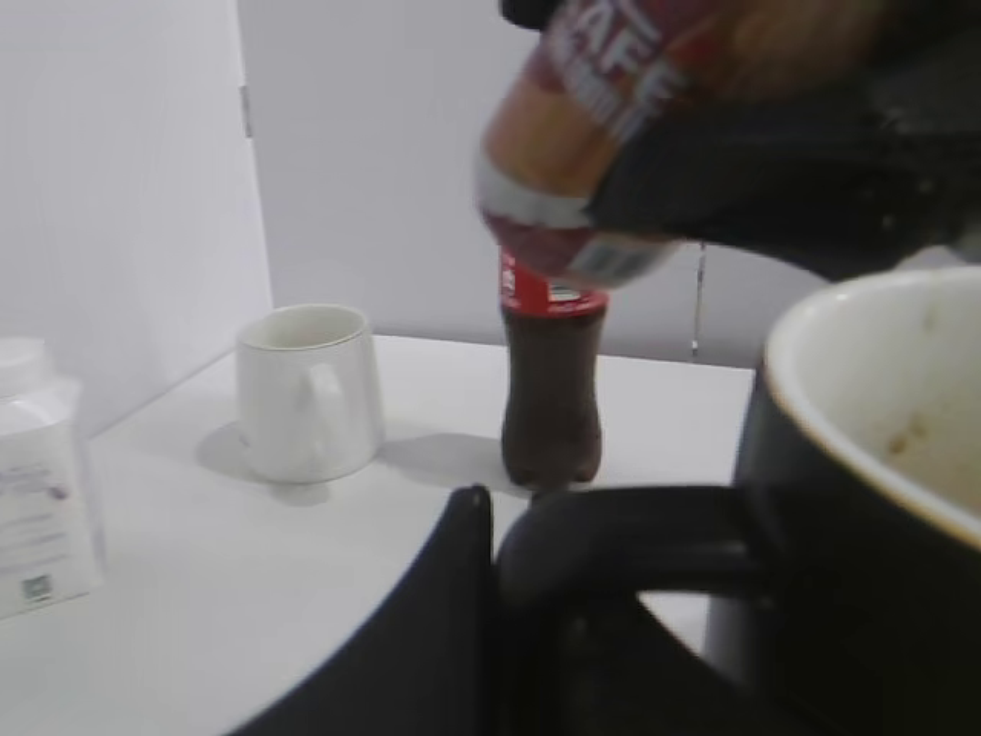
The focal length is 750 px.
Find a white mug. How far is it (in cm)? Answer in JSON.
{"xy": [311, 425], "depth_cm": 44.8}
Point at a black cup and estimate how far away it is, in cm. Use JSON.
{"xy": [836, 558], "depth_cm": 7.0}
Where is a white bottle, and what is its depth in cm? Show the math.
Pixel: (52, 555)
Endpoints: (52, 367), (52, 603)
Apparent span = 603 - 367 = 236 px
Real span: about 11.2 cm
Depth = focal length * real span / apparent span = 750 * 11.2 / 236 = 35.6 cm
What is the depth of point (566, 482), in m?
0.444
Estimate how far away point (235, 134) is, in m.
0.649
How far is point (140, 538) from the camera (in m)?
0.412
